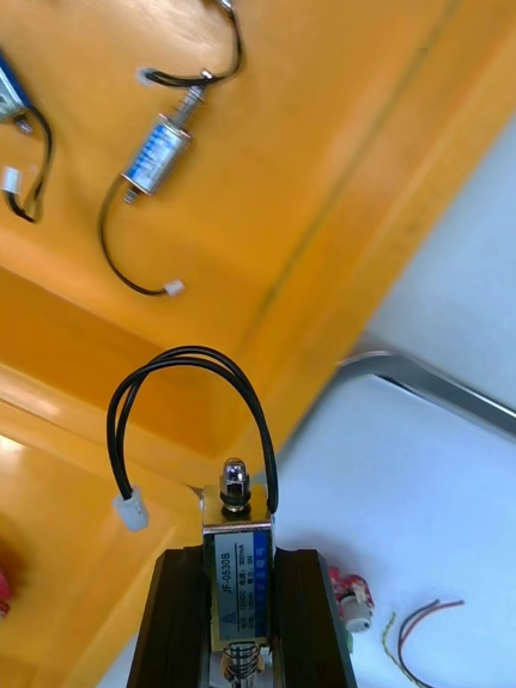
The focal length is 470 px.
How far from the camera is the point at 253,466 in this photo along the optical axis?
19.0 cm

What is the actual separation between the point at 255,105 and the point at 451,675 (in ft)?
1.269

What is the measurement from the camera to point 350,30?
0.631 ft

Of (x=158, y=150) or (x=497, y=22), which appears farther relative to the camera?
(x=158, y=150)

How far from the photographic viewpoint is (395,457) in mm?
263

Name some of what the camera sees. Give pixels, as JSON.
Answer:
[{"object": "white plug", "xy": [128, 512]}]

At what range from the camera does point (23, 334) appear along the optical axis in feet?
0.629

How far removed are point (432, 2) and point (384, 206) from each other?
0.098m

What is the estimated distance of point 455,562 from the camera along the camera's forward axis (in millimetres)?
293

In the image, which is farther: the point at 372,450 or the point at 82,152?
the point at 372,450

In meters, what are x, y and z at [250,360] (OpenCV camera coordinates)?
(-0.003, 0.008, 0.218)

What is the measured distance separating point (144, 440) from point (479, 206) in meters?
0.180

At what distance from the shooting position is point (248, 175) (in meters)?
0.212

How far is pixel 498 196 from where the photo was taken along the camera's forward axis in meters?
0.215

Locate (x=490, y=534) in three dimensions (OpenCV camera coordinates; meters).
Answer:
(0.139, 0.114, 0.285)

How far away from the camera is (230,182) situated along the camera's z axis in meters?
0.212

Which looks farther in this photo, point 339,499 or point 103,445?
point 339,499

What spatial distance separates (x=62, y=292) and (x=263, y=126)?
0.404 ft
